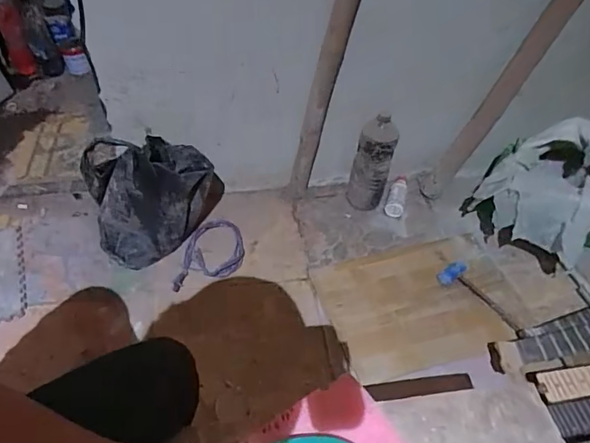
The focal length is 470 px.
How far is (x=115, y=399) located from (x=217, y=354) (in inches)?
23.81

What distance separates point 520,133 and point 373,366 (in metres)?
0.781

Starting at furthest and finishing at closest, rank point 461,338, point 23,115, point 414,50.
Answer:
point 23,115
point 414,50
point 461,338

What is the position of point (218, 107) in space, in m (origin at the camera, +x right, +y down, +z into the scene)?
(-0.194, -0.287, 1.155)

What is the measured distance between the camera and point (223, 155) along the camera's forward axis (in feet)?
4.429

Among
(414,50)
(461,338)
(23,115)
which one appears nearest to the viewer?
(461,338)

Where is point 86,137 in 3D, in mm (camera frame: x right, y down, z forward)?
(-689, -278, 1480)

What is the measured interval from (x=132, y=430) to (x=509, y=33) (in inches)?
48.41

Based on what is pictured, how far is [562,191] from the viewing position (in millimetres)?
1178

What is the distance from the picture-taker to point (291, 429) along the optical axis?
0.579 m

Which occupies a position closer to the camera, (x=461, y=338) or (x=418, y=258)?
(x=461, y=338)

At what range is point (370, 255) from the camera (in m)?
1.249

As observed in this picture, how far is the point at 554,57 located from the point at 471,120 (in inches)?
9.36

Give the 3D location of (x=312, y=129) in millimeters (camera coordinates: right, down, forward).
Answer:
(43, -235, 1192)

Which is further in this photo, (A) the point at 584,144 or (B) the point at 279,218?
(B) the point at 279,218

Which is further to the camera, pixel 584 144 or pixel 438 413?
pixel 584 144

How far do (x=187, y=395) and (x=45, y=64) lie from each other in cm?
160.4

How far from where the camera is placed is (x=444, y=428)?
60.1 cm

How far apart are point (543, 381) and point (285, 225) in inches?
27.28

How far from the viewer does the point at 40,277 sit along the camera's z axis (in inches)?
45.70

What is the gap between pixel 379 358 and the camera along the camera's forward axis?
1093 mm

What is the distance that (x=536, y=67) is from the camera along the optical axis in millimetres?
1219

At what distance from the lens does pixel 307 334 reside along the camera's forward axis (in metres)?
1.129
